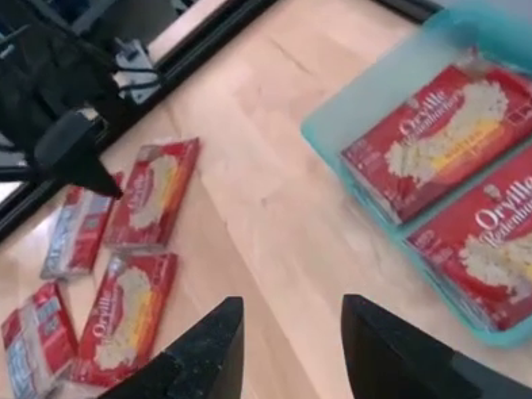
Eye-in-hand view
Is the red packet seen at (118, 336) most distant from the left or right edge of the photo?
Answer:
Right
Turning the image 90 degrees clockwise, in which half would the red popcorn bag seen at (39, 342) land, top or bottom?
Answer:
Top
